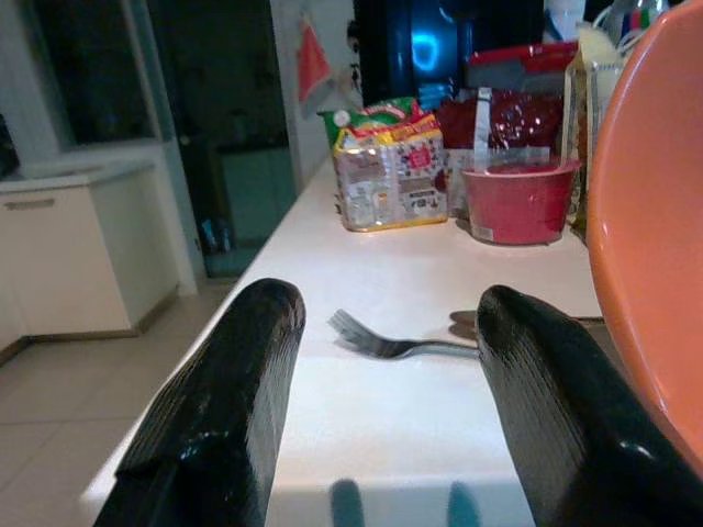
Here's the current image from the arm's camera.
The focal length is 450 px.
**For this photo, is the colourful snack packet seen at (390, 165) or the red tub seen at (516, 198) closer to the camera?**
red tub

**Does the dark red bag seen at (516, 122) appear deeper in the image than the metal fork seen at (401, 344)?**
Yes

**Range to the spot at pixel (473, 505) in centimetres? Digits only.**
20.5

